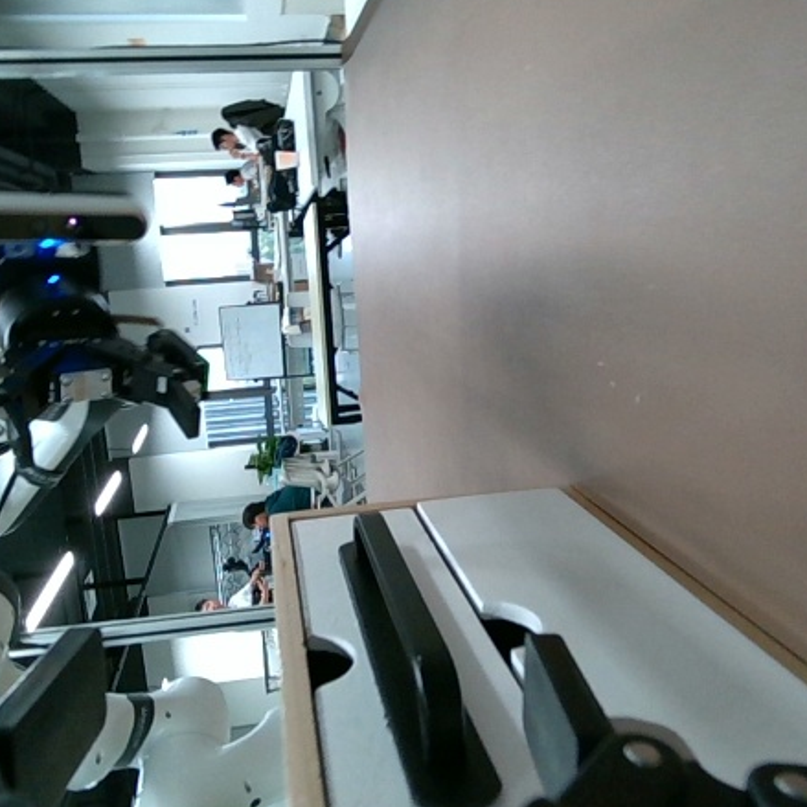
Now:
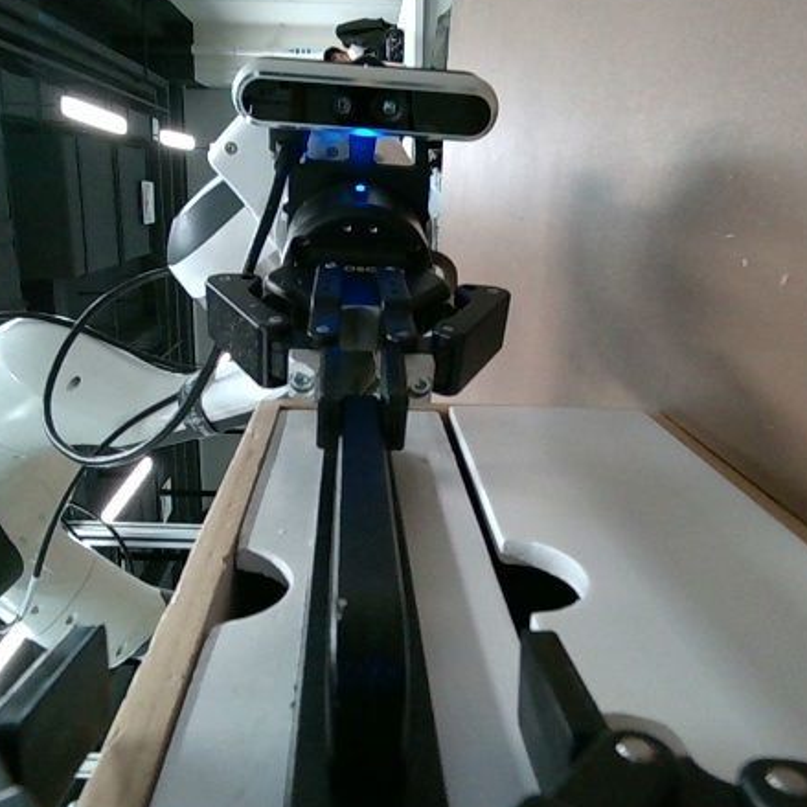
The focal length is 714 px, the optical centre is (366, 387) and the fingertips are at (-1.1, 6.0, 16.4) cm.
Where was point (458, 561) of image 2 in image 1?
[457, 621]
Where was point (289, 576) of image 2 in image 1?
[350, 649]
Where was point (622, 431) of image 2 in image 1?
[544, 507]
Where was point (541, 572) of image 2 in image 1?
[510, 622]
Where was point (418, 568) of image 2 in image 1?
[442, 629]
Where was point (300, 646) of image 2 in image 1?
[377, 692]
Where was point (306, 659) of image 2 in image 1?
[384, 699]
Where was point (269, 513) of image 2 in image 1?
[318, 607]
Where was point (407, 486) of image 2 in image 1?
[413, 571]
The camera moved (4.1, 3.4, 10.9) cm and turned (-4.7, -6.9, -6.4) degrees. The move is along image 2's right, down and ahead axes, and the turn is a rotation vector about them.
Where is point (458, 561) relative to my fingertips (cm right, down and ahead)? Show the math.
Match in image 1: (457, 621)
Lens distortion: small
Without the rotation = (457, 621) rotated by (4.7, 6.9, 6.4) degrees = (519, 575)
Disparity in x = 519 - 458 = 61 px
Pixels from centre = 519 - 366 = 153 px
Depth = (focal length * move right - pixels from centre * move ahead) / disparity = (714 * 4.1 - 153 * 10.9) / 61 = (2927.4 - 1667.7) / 61 = 1259.7 / 61 = 20.7 cm
Right of the camera = (x - centre x) * depth / focal length = (458 - 366) * 20.7 / 714 = 2.7 cm
Down from the camera = (y - centre y) * depth / focal length = (561 - 387) * 20.7 / 714 = 5.0 cm
Offset = (right, down, depth) - fingertips = (2.7, 5.0, 20.7) - (-1.1, 6.0, 16.4) = (3.8, -1.0, 4.3) cm
Between the fingers? no
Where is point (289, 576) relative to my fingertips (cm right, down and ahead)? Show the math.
Match in image 1: (350, 649)
Lens distortion: small
Without the rotation = (350, 649) rotated by (4.7, 6.9, 6.4) degrees = (410, 586)
Disparity in x = 410 - 289 = 121 px
Pixels from centre = 410 - 366 = 44 px
Depth = (focal length * move right - pixels from centre * move ahead) / disparity = (714 * 4.1 - 44 * 10.9) / 121 = (2927.4 - 479.6) / 121 = 2447.8 / 121 = 20.2 cm
Right of the camera = (x - centre x) * depth / focal length = (289 - 366) * 20.2 / 714 = -2.2 cm
Down from the camera = (y - centre y) * depth / focal length = (576 - 387) * 20.2 / 714 = 5.3 cm
Offset = (right, down, depth) - fingertips = (-2.2, 5.3, 20.2) - (-1.1, 6.0, 16.4) = (-1.1, -0.7, 3.8) cm
Between the fingers? no
